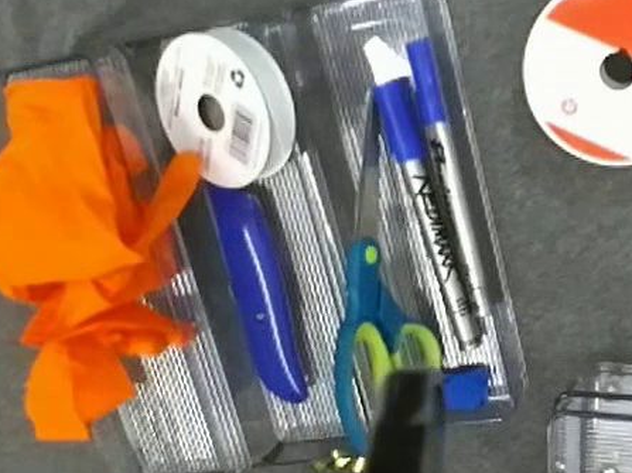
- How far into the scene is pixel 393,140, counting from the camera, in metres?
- 0.593 m
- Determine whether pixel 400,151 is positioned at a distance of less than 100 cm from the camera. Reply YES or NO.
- YES
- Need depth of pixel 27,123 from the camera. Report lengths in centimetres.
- 54.6 cm
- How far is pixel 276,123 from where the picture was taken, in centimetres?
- 56.2 cm
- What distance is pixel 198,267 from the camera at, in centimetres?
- 59.9 cm
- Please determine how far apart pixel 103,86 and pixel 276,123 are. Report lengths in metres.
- 0.088 m
